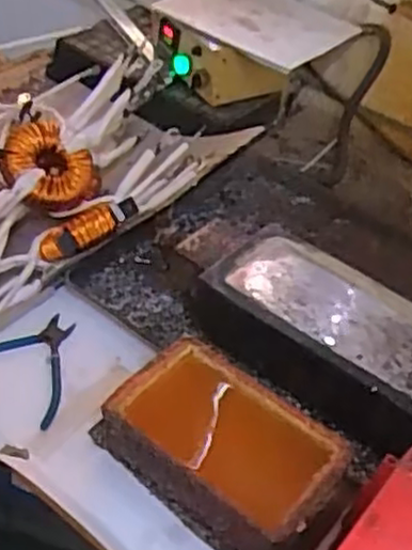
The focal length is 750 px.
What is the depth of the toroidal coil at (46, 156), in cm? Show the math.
Edges: (9, 129), (91, 199)
Actual span: about 13.4 cm
Apparent span = sqrt((91 - 9)^2 + (199 - 129)^2) = 108 px
Distance = focal length * actual span / apparent span = 750 * 13.4 / 108 = 93.1 cm
